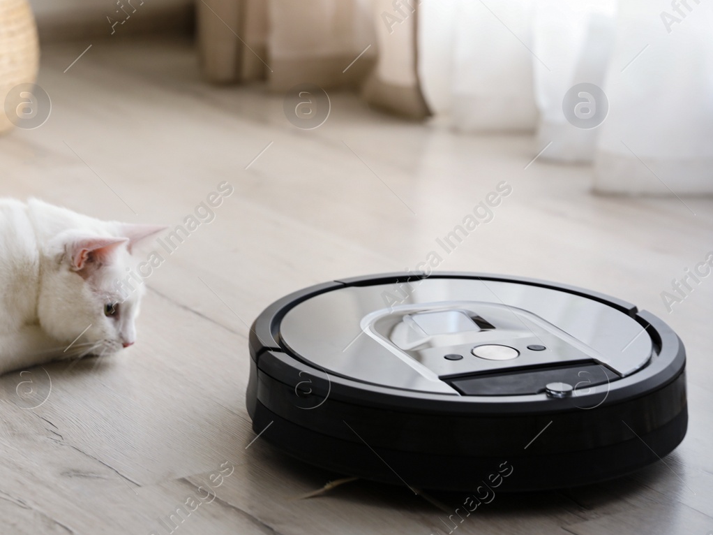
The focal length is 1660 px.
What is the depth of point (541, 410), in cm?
130.7
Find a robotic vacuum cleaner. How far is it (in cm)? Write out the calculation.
Location: (464, 380)
Edges: (250, 370), (686, 393)
Size in pixels = √((686 − 250)² + (393 − 370)²) = 437 px
True size ≈ 36.1 cm
Distance from the camera = focal length × true size / size in pixels = 1660 × 36.1 / 437 = 137.1 cm
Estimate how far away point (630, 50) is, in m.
2.07
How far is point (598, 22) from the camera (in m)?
2.22
